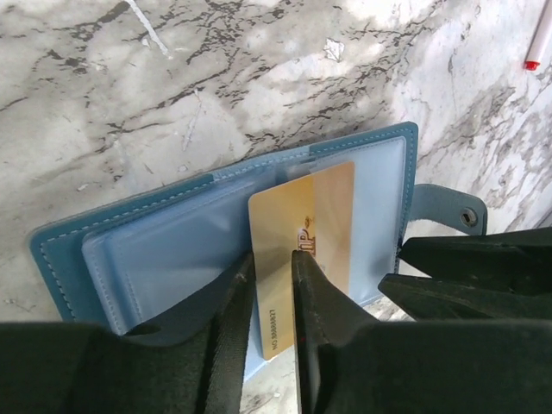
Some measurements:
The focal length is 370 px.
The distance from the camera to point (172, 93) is 0.117 meters.
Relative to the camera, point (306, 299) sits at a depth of 0.093 meters.
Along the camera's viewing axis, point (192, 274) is 0.132 meters out.
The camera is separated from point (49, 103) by 0.098 meters.
